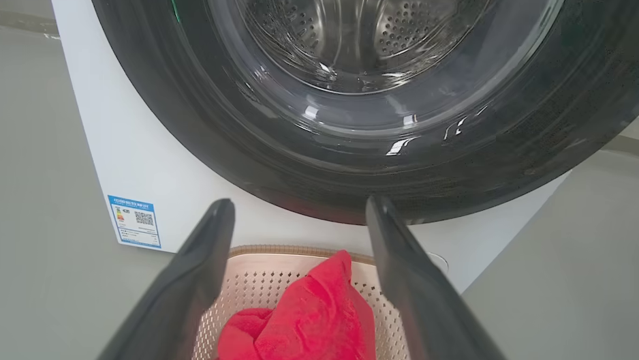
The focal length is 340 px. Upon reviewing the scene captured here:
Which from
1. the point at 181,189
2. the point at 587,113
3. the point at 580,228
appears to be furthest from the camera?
the point at 580,228

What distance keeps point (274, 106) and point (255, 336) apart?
26.1cm

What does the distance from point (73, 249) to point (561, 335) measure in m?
0.840

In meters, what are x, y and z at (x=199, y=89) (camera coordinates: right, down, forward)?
(-0.120, -0.091, 0.322)

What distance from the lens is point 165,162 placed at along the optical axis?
0.414 meters

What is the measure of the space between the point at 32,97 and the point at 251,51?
73.8 centimetres

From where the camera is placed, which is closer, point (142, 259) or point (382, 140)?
point (382, 140)

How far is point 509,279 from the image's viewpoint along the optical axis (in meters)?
0.677

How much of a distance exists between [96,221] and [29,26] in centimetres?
75.6

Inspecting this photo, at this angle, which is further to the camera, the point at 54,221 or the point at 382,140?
the point at 54,221

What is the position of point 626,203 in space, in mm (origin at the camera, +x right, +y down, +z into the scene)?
(875, 67, 976)

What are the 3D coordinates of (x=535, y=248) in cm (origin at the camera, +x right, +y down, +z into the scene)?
(46.9, 14.8, 75.9)

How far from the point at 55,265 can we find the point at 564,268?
95.8 centimetres

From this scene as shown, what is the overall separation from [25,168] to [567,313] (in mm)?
1083

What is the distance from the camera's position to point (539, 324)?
2.010 ft

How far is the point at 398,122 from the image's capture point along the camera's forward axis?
0.368 meters

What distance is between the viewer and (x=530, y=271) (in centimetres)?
70.5

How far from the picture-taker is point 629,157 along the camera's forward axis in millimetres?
1206

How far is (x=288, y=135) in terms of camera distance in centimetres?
36.0

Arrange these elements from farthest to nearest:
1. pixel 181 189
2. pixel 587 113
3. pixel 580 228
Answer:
pixel 580 228 → pixel 181 189 → pixel 587 113

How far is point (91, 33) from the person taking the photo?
30.7 cm

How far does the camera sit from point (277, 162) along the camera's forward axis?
370 millimetres
